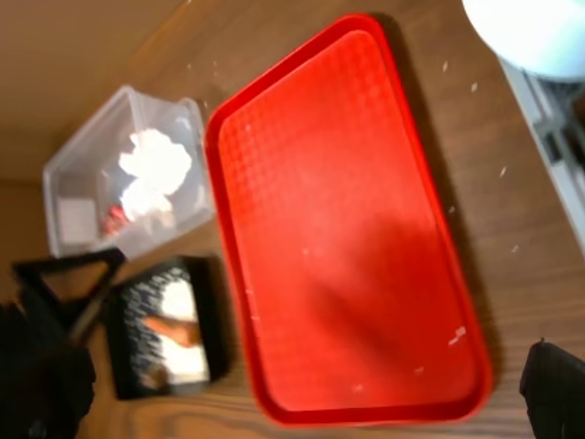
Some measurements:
**Question:** How far in the gripper's pointing direction does the red tray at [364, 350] lie beyond the fingertips in centimetres? Round it. Write numbers in words.
**Answer:** Twenty-nine centimetres

**Question:** Is the red tray found on the right side of the jaws from the camera's view? Write 1 for yes and 0 for no.
**Answer:** 1

